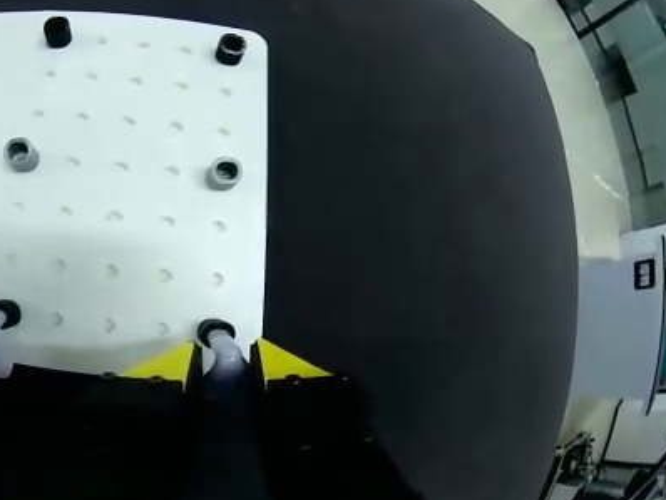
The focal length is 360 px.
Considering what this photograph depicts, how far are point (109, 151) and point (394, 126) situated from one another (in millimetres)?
150

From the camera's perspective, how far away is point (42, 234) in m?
0.096

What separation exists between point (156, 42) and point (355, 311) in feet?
0.510

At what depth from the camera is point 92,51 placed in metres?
0.109

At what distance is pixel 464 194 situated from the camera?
8.61 inches

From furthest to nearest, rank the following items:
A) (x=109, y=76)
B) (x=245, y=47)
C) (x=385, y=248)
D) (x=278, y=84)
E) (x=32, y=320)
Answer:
(x=385, y=248), (x=278, y=84), (x=245, y=47), (x=109, y=76), (x=32, y=320)

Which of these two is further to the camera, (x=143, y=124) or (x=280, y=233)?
(x=280, y=233)

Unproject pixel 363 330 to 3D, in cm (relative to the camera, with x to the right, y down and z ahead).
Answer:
(1.6, 3.8, 16.7)

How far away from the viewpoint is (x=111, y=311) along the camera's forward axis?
108 mm

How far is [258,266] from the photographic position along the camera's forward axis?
13.9 cm

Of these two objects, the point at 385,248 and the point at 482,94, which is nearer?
the point at 385,248

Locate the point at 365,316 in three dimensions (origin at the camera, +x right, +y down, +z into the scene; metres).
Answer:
(0.016, 0.032, 0.169)

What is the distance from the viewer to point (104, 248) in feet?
0.357

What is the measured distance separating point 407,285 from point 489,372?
4.14 inches

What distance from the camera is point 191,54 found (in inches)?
5.22

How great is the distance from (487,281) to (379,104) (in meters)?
0.133

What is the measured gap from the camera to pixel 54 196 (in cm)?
10.0

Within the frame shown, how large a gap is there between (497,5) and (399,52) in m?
0.282

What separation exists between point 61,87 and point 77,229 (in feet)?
0.208

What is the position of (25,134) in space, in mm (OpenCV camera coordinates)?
(-117, -44, 93)

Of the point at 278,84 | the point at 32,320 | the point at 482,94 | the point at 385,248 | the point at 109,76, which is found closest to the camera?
the point at 32,320

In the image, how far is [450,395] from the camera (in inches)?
7.81
